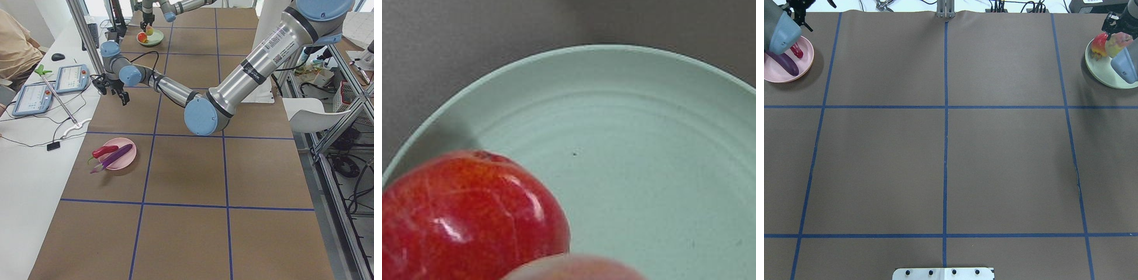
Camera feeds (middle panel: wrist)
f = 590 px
[request] The pomegranate located at (457, 249) — depth?
[reply] 19.8 centimeters
[request] Please give distance of the point at (517, 172) from the mint green plate located at (725, 186).
[reply] 11.5 centimeters
[request] Estimate the true distance between the pomegranate located at (457, 249) and the point at (550, 211).
[reply] 3.9 centimeters
[request] Say the depth of the mint green plate located at (725, 186).
[reply] 28.9 centimeters
[request] What depth would a depth sensor at the camera report for the point at (633, 196)?
[reply] 28.3 centimeters
[request] I wonder if the point at (455, 276) is further away from the camera than the point at (424, 40).
[reply] no
[request] Range to the point at (662, 111)?
[reply] 28.8 centimeters
[request] the point at (550, 211) further from lens than the point at (692, 126)
[reply] no
